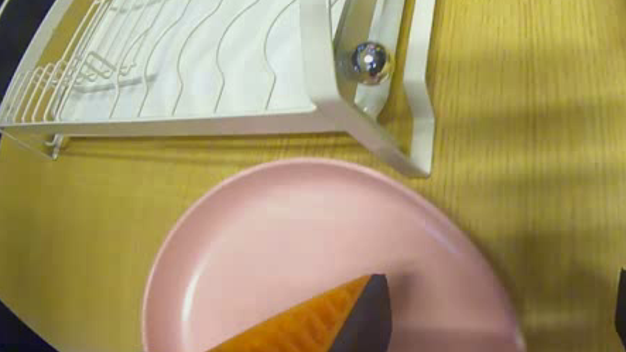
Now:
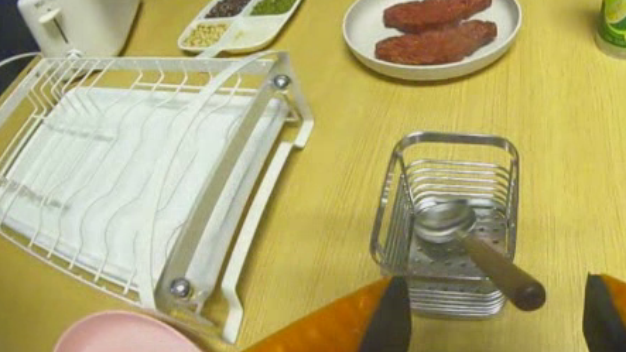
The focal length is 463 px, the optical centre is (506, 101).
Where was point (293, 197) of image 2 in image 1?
out of view
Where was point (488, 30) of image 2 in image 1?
out of view
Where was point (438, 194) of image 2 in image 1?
out of view
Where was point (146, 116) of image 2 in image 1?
out of view
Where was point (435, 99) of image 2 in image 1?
out of view
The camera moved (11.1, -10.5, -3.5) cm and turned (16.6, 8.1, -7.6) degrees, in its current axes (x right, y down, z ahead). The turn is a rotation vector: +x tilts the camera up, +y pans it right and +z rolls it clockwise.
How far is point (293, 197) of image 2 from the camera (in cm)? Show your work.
In image 1: out of view, so can't triangulate
Depth ≈ 34.3 cm
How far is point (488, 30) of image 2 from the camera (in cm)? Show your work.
In image 1: out of view, so can't triangulate
Depth ≈ 48.9 cm
